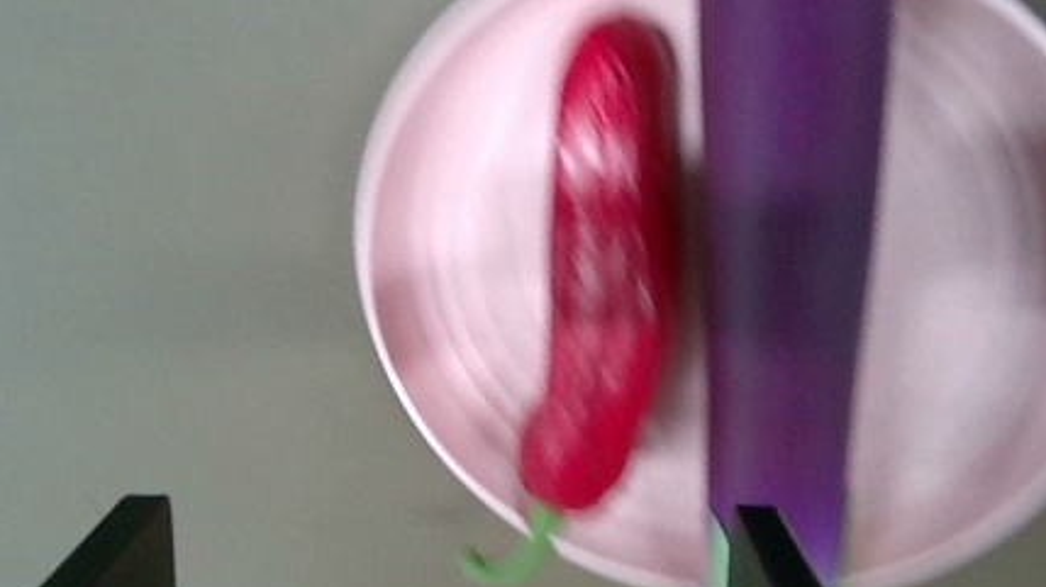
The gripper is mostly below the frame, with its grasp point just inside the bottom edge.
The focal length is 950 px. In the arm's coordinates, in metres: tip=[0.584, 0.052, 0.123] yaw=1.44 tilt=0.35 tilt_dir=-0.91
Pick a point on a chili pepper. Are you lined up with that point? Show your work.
Chili pepper: pixel (615, 259)
Spot straight below the gripper: (557, 332)
Error right in the image ≈ 0.015 m
Error up in the image ≈ 0.021 m
Image right, in the arm's axes = (cos(yaw), sin(yaw)) = (cos(1.44), sin(1.44)) = (0.130, 0.991)
Image up, in the arm's axes = (-sin(yaw), cos(yaw)) = (-0.991, 0.130)
Move = error right · image right + error up · image up = 0.015 · (0.130, 0.991) + 0.021 · (-0.991, 0.130) = (-0.019, 0.018) m
New position = tip + move = (0.584, 0.052) + (-0.019, 0.018) = (0.565, 0.070) m
Length of the move = √((-0.019)² + 0.018²) = 0.026 m
Lined up (within 0.02 m)? 0.026 ≥ 0.02, so no
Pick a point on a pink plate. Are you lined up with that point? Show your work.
Pink plate: pixel (1010, 252)
Spot straight below the gripper: (557, 332)
Error right in the image ≈ 0.112 m
Error up in the image ≈ 0.021 m
Image right, in the arm's axes = (cos(yaw), sin(yaw)) = (cos(1.44), sin(1.44)) = (0.130, 0.991)
Image up, in the arm's axes = (-sin(yaw), cos(yaw)) = (-0.991, 0.130)
Move = error right · image right + error up · image up = 0.112 · (0.130, 0.991) + 0.021 · (-0.991, 0.130) = (-0.006, 0.114) m
New position = tip + move = (0.584, 0.052) + (-0.006, 0.114) = (0.578, 0.166) m
Length of the move = √((-0.006)² + 0.114²) = 0.114 m
Lined up (within 0.02 m)? 0.114 ≥ 0.02, so no
